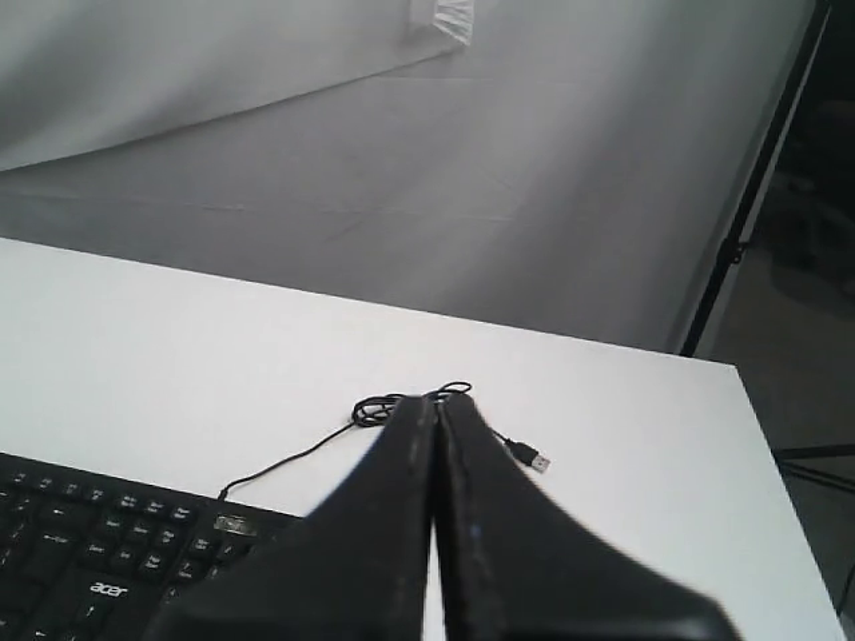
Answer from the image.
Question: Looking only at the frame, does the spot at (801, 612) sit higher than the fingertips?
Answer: No.

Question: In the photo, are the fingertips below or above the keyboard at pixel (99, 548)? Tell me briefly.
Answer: In the photo, the fingertips are above the keyboard at pixel (99, 548).

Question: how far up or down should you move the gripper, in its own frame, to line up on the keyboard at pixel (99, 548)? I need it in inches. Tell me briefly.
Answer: Nudge it 8.9 inches down.

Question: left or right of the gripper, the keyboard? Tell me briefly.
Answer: Hmm, left.

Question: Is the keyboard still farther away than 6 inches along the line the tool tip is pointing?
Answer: yes

